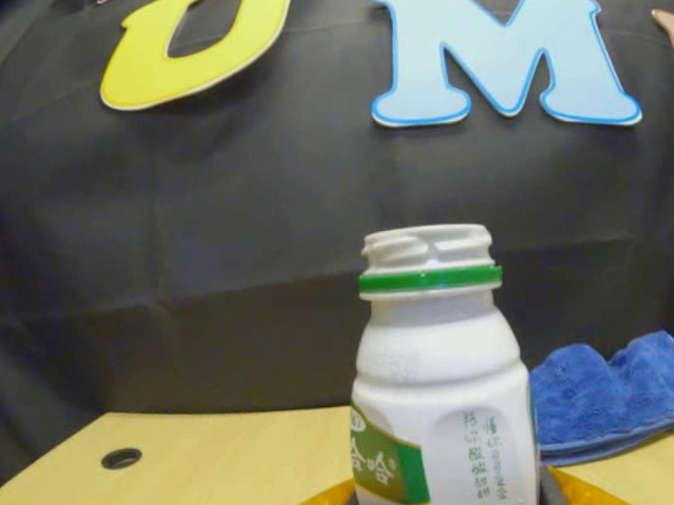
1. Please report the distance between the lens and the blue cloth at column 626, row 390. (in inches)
Roughly 10.0 in.
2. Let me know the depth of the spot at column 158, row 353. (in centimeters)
Roughly 44.4 cm.
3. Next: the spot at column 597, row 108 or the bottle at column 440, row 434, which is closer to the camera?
The bottle at column 440, row 434.
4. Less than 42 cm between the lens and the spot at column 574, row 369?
Yes.
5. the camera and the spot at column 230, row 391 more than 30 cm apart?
Yes.
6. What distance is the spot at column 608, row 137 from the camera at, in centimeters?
Roughly 38.0 cm.
